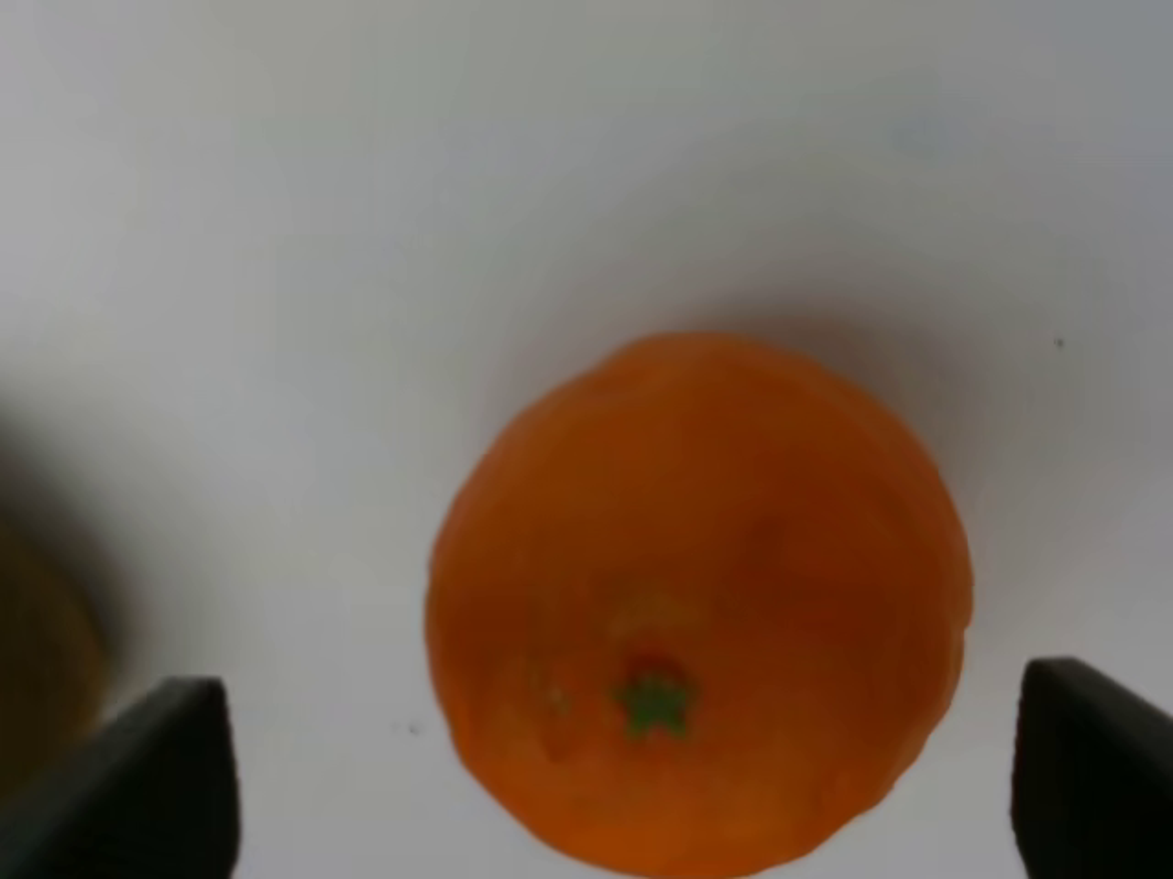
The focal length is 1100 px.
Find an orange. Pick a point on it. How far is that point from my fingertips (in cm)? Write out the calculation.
Where the fingertips would meet: at (625, 730), depth ≈ 12.0 cm
Orange: at (701, 596), depth ≈ 13.0 cm
Ahead = object depth − fingertip depth = 13.0 − 12.0 = 1.0 cm
Right of the fingertips ≈ 0.9 cm
Down from the fingertips ≈ -1.3 cm
Distance = √(ahead² + right² + down²) = √(1.0² + 0.9² + (-1.3)²) = 1.9 cm
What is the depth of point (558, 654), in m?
0.131
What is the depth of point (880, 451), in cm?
14.7
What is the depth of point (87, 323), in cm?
18.1
